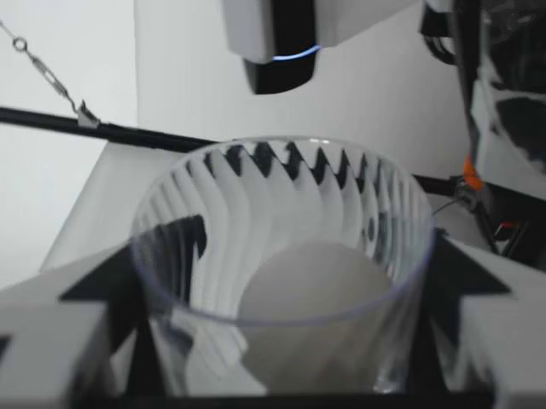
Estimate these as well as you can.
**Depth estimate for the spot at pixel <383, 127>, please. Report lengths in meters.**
Maybe 0.836 meters.

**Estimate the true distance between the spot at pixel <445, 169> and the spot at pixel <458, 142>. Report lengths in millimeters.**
roughly 45 millimeters

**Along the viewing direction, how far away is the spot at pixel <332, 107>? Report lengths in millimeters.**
That's 821 millimeters.

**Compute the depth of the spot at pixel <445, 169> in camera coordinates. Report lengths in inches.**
Somewhere near 33.8 inches.

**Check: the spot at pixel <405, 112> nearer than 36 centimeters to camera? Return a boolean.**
False

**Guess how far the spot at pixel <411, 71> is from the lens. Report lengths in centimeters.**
The spot at pixel <411, 71> sits about 81.4 centimeters away.

